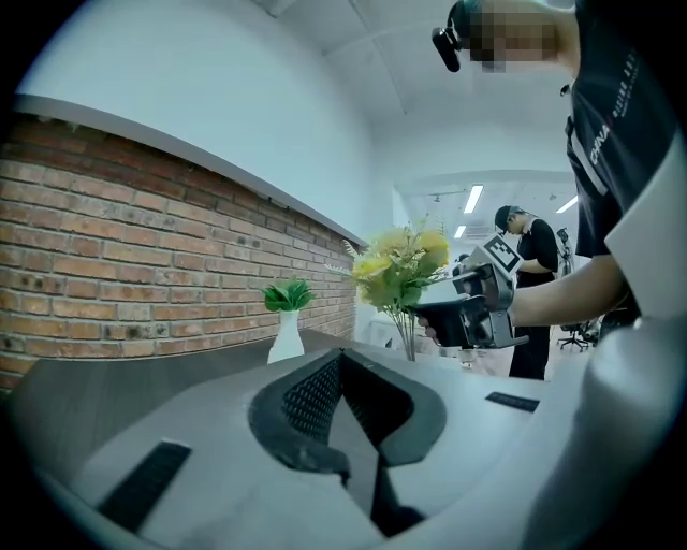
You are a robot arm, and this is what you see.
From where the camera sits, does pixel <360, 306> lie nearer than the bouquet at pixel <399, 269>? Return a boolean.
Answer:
false
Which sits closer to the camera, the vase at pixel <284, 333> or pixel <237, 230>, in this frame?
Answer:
vase at pixel <284, 333>
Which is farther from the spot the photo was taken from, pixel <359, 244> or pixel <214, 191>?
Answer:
pixel <359, 244>
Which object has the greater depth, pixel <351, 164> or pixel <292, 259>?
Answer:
pixel <351, 164>
